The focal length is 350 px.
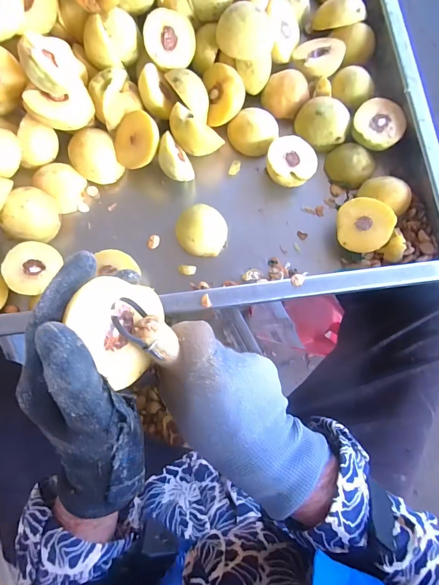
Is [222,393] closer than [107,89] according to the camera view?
Yes

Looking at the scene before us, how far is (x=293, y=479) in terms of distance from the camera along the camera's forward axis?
0.226 meters

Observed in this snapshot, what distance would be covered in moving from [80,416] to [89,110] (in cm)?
37.1

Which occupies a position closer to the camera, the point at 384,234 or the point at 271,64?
the point at 384,234

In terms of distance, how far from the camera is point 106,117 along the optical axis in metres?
0.425

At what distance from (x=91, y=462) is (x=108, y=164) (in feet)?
1.177

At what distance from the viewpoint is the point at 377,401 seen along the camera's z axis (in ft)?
1.370

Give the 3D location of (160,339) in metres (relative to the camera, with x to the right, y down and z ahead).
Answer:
(-0.037, 0.029, 0.216)

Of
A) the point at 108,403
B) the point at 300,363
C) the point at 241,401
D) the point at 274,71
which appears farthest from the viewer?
the point at 300,363

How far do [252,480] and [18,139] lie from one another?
1.420 feet

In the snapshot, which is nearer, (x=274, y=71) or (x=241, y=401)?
(x=241, y=401)

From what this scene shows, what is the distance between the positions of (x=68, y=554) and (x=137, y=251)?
314 millimetres

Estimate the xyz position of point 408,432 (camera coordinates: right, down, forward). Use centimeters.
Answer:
(22.3, 16.4, 41.0)

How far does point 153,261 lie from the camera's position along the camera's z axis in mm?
448

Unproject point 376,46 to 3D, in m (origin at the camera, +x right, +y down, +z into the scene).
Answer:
(0.225, -0.352, 0.500)

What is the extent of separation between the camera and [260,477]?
0.727ft

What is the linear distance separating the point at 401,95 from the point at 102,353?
485 mm

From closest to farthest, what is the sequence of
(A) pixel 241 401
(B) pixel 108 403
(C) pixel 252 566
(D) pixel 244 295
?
(B) pixel 108 403 → (A) pixel 241 401 → (C) pixel 252 566 → (D) pixel 244 295

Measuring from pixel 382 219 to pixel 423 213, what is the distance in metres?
0.067

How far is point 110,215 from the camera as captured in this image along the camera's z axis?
0.438 metres

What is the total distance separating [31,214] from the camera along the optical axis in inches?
15.83

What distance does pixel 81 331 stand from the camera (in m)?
0.202

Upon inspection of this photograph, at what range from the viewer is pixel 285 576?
25.8 cm
